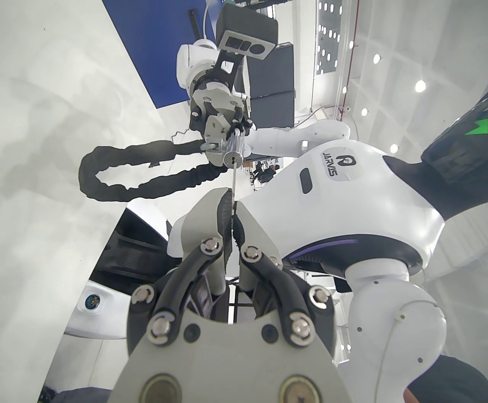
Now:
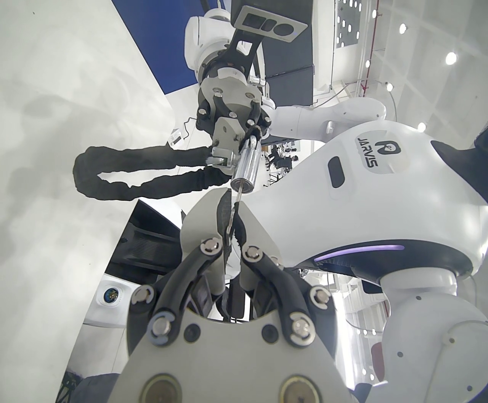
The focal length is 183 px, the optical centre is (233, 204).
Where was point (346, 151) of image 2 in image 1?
[314, 164]
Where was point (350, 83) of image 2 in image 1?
[328, 106]
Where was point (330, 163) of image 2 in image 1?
[301, 174]
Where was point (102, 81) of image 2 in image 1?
[101, 94]
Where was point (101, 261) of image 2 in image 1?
[91, 260]
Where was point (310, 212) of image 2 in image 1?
[285, 215]
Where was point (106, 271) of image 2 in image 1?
[88, 279]
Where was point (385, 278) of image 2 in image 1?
[348, 270]
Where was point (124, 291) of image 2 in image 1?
[106, 298]
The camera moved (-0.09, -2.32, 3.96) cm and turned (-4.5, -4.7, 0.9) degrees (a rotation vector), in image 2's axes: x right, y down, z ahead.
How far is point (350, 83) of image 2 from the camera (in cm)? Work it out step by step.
Same point in image 1: (328, 106)
Lens distortion: too large to triangulate
Estimated depth ≈ 536.4 cm
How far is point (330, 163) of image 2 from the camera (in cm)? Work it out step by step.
Same point in image 1: (301, 174)
Lens distortion: small
Without the rotation = (301, 174) rotated by (4.5, 4.7, -0.9) degrees = (319, 156)
Disparity in x = 319 - 330 = -11 px
Pixels from centre = 319 - 233 = 86 px
Depth = (focal length × move right - pixels from centre × move ahead) / disparity = (183 × (-0.09) - 86 × 3.96) / (-11) = (-16.47 - 340.56) / (-11) = -357.03 / (-11) = 32.5 cm
